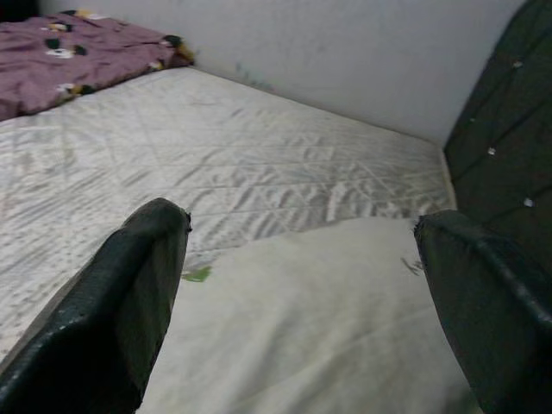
### Depth to point x=310, y=275, please. In m, please.
0.382 meters

### Depth to point x=131, y=69, please. In m, please.
1.197 meters

### Depth to point x=498, y=28, please. In m, please.
1.031 meters

### Depth to point x=206, y=141, please. In m, please.
0.928 meters

### Depth to point x=275, y=266, please. In m, please.
0.394 meters

### Depth to point x=65, y=111, please. In m, please.
0.916 meters

### please estimate depth for point x=491, y=142
In m, please.
0.835 meters

### Q: distance between point x=206, y=141 and point x=275, y=266 in m?
0.611 meters

